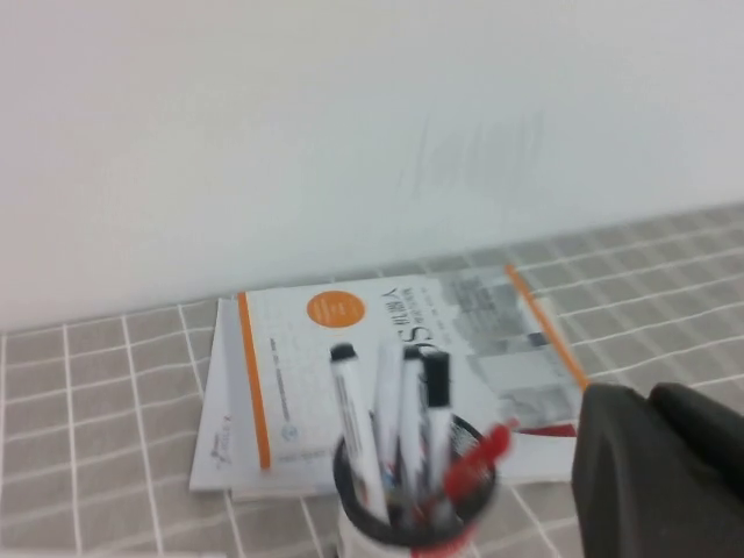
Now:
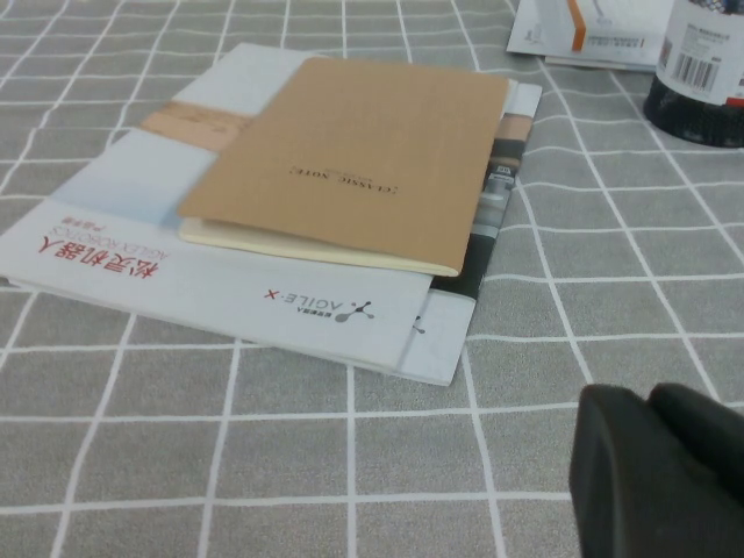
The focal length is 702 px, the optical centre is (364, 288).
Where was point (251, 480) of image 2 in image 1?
out of view
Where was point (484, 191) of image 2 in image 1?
out of view
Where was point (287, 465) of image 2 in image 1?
out of view
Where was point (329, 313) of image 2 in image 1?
out of view
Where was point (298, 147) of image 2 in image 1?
out of view
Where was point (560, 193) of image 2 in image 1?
out of view
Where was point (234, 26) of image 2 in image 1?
out of view
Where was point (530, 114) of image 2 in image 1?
out of view
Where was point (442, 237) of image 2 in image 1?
out of view
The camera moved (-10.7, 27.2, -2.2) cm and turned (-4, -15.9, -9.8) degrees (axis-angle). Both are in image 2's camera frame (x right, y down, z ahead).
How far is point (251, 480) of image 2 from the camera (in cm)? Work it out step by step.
Match in image 1: out of view, so can't triangulate
Depth: about 25.5 cm
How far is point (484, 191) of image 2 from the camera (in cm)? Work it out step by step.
Match in image 1: out of view, so can't triangulate
Depth: about 39.3 cm
